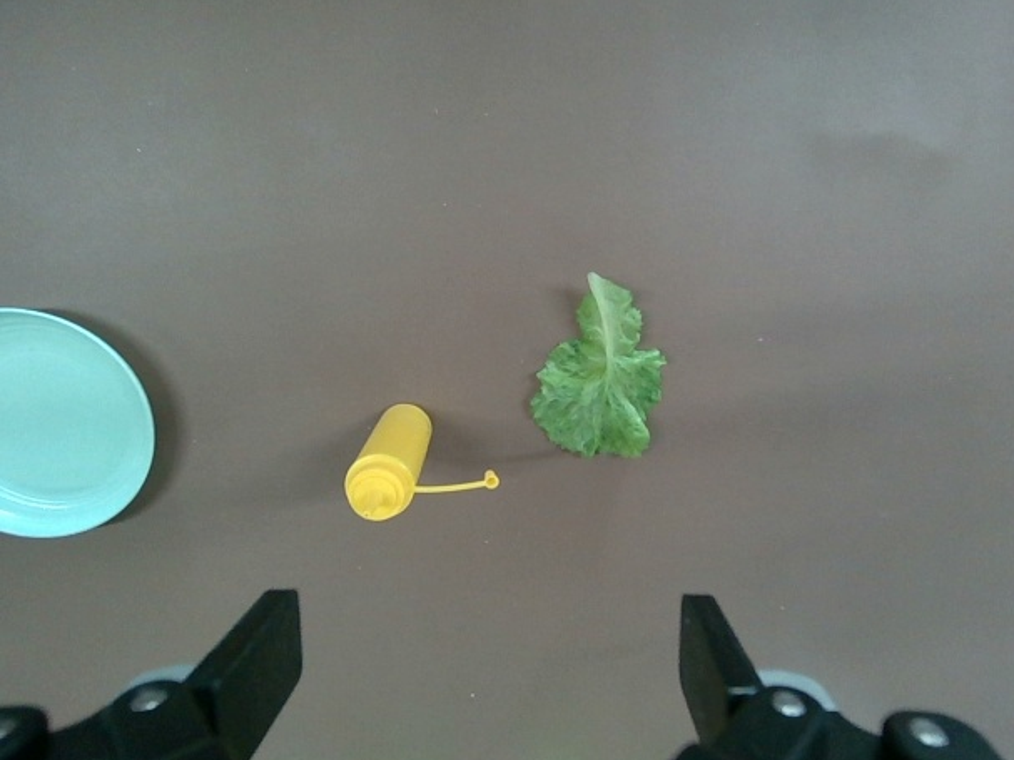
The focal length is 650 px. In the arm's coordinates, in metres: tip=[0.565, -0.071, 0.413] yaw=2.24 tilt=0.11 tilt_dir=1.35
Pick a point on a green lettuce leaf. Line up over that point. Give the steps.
Green lettuce leaf: at (595, 400)
Where the gripper would land: (489, 347)
Error right in the picture ~ 0.092 m
Error up in the picture ~ -0.046 m
Picture right, in the arm's axes = (cos(yaw), sin(yaw)) = (cos(2.24), sin(2.24)) = (-0.620, 0.784)
Picture up, in the arm's axes = (-sin(yaw), cos(yaw)) = (-0.784, -0.620)
Move = error right * picture right + error up * picture up = 0.092 * (-0.620, 0.784) + (-0.046) * (-0.784, -0.620) = (-0.021, 0.101) m
Target = tip + move = (0.565, -0.071) + (-0.021, 0.101) = (0.544, 0.030) m
Length of the move = sqrt((-0.021)**2 + 0.101**2) = 0.103 m
Lined up to begin with (within 0.02 m)? 0.103 >= 0.02, so no
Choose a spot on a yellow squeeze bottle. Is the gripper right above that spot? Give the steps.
Yellow squeeze bottle: at (385, 475)
Where the gripper would land: (489, 347)
Error right in the picture ~ -0.071 m
Error up in the picture ~ -0.060 m
Picture right, in the arm's axes = (cos(yaw), sin(yaw)) = (cos(2.24), sin(2.24)) = (-0.620, 0.784)
Picture up, in the arm's axes = (-sin(yaw), cos(yaw)) = (-0.784, -0.620)
Move = error right * picture right + error up * picture up = -0.071 * (-0.620, 0.784) + (-0.060) * (-0.784, -0.620) = (0.091, -0.018) m
Target = tip + move = (0.565, -0.071) + (0.091, -0.018) = (0.656, -0.089) m
Length of the move = sqrt(0.091**2 + (-0.018)**2) = 0.093 m
Lined up (within 0.02 m)? 0.093 >= 0.02, so no
